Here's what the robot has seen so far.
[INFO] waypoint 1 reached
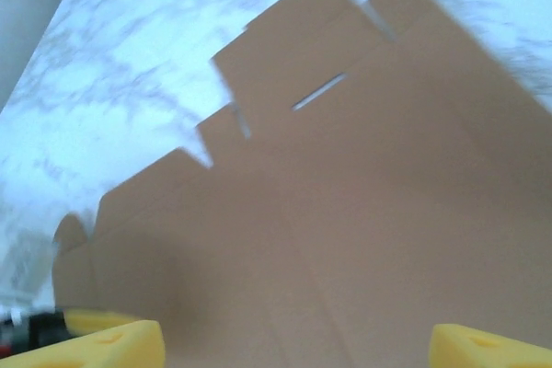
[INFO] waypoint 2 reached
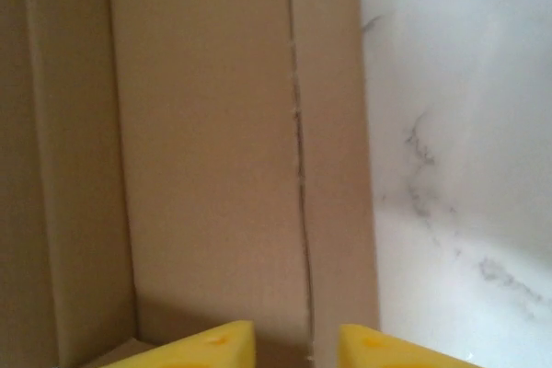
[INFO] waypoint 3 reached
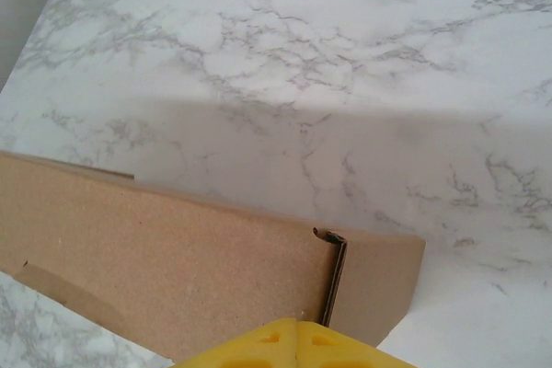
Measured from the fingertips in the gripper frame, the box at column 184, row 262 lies 1.5in to the left, 0.1in up and 1.2in forward.
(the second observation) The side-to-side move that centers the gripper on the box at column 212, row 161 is 1.6in to the left.
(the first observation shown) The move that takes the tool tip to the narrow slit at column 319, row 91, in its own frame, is 0.8in to the right, 0.9in up and 11.6in forward.
